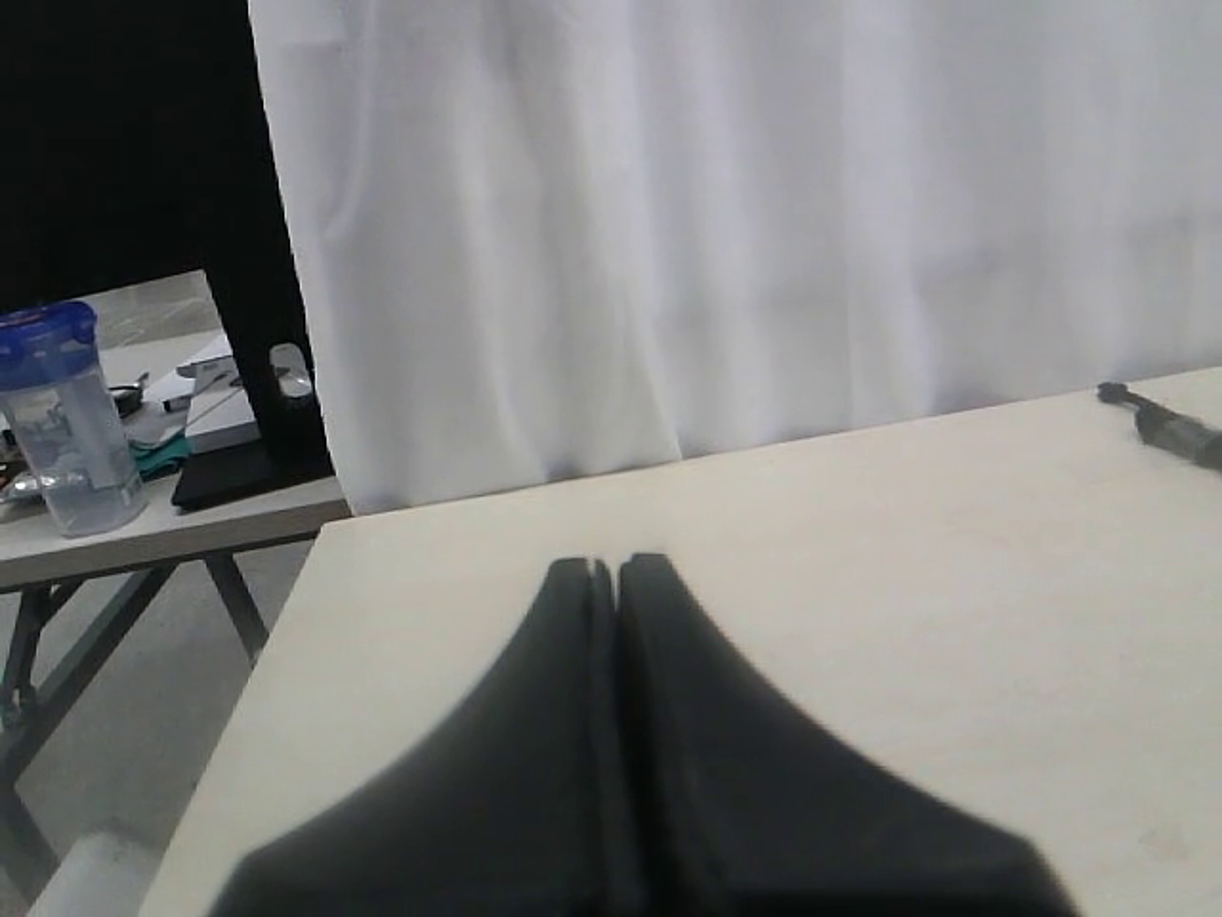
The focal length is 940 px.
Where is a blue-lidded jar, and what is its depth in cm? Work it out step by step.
Position in the image: (67, 423)
Opposite edges: (33, 310), (95, 534)
Span in pixels = sqrt((95 - 33)**2 + (534 - 310)**2) = 232 px
True span ~ 18.8 cm
Depth = focal length * true span / span in pixels = 940 * 18.8 / 232 = 76.2 cm
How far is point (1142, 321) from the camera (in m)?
0.688
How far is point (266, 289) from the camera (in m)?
0.775
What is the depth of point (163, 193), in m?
0.775
